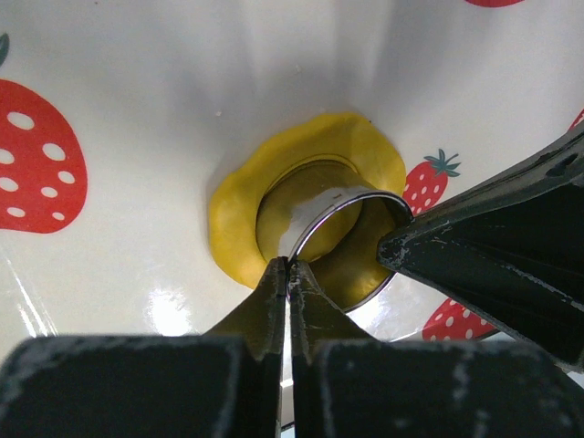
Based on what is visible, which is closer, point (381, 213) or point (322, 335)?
point (322, 335)

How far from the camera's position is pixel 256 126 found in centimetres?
14.8

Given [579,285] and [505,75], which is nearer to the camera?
[579,285]

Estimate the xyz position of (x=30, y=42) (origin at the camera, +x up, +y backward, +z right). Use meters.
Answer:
(0.049, -0.108, -0.072)

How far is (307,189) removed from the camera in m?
0.156

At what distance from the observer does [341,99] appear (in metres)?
0.158

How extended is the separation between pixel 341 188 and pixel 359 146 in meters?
0.026

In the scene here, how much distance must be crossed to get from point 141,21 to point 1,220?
7.8 centimetres

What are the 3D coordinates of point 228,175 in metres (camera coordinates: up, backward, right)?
(0.017, -0.153, -0.025)

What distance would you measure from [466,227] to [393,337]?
15.1 centimetres

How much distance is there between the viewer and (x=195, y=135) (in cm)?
14.0

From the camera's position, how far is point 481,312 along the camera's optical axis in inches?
5.63

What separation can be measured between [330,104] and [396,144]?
43 mm

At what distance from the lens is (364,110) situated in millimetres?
165

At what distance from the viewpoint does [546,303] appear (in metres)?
0.129

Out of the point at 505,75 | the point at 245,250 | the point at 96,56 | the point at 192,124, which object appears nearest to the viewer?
the point at 96,56

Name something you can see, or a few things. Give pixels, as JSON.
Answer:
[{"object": "metal ring cutter", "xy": [319, 204]}]

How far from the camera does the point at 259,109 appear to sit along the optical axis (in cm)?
14.5
